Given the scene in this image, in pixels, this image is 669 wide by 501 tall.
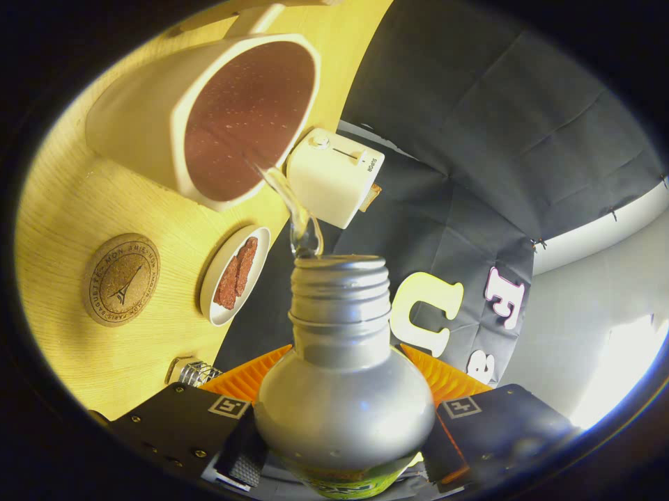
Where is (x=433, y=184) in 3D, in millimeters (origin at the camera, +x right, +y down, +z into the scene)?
(403, -321, 847)

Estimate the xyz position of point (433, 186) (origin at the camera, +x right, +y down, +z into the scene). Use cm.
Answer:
(40.1, -30.9, 84.5)

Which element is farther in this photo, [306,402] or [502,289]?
[502,289]

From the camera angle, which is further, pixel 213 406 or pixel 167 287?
pixel 167 287

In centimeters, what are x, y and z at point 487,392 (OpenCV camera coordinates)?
(6.4, 6.9, 6.1)

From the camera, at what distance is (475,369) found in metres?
0.726

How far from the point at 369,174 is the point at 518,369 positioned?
219.9 cm

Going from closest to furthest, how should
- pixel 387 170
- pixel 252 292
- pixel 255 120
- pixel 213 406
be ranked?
pixel 213 406 → pixel 255 120 → pixel 252 292 → pixel 387 170

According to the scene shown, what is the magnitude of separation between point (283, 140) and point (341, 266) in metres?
0.104

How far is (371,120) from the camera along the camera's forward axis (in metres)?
0.721

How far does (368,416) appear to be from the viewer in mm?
55

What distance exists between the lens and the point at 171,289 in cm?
26.1

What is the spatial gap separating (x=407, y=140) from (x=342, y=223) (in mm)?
560

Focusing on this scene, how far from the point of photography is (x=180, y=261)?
26.4 centimetres

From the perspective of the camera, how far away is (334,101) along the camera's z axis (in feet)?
1.355

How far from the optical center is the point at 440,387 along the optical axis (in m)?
0.078

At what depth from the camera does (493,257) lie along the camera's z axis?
85.3 centimetres

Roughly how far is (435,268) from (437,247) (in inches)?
3.63

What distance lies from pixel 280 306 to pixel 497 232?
3.303 feet

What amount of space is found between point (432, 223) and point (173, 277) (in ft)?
2.690

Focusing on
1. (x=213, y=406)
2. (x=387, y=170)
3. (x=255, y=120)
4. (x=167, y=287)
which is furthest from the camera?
(x=387, y=170)

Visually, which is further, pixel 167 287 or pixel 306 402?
pixel 167 287

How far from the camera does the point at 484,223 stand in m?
0.876
